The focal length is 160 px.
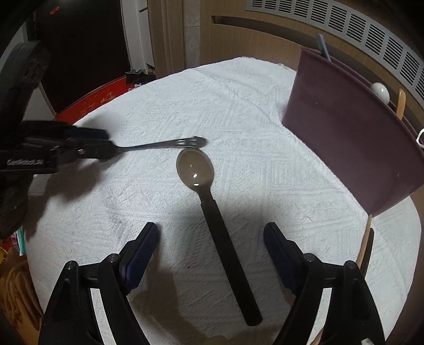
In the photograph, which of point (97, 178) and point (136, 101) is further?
point (136, 101)

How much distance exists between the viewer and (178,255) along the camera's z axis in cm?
10.7

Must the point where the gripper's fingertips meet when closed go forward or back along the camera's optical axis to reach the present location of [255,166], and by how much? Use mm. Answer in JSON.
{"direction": "forward", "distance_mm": 19}

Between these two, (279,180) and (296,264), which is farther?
(279,180)

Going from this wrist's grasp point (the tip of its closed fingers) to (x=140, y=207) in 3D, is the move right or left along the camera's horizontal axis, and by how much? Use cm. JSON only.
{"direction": "left", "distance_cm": 5.9}

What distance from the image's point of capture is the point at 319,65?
9.5 centimetres

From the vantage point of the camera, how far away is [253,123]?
0.179 metres

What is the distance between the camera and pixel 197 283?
97 mm

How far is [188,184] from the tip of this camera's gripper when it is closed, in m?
0.039

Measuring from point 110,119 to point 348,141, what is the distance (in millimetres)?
289

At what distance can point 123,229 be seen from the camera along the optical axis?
115 mm

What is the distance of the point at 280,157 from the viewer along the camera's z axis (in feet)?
0.511

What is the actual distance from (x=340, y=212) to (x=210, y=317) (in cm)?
14.9

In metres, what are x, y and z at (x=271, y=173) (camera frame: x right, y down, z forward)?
(0.057, -0.006, 0.145)

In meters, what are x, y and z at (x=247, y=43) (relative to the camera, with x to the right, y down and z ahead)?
(0.092, -0.342, 0.294)

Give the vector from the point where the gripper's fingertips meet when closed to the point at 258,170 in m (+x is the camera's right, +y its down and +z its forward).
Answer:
(0.043, -0.045, 0.017)

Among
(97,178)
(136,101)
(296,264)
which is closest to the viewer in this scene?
(296,264)

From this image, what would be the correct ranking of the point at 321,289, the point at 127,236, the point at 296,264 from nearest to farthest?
the point at 321,289, the point at 296,264, the point at 127,236

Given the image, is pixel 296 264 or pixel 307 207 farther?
pixel 307 207

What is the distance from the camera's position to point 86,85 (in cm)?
115.0

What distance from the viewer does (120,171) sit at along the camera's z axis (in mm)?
144

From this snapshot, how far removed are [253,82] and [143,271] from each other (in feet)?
0.975

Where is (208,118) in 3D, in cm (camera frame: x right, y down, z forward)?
(-0.2, -7.2, 18.3)

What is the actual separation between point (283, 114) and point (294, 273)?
19.6 centimetres

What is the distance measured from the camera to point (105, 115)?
196mm

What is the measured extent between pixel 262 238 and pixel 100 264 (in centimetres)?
10.9

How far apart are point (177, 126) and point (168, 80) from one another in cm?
13.8
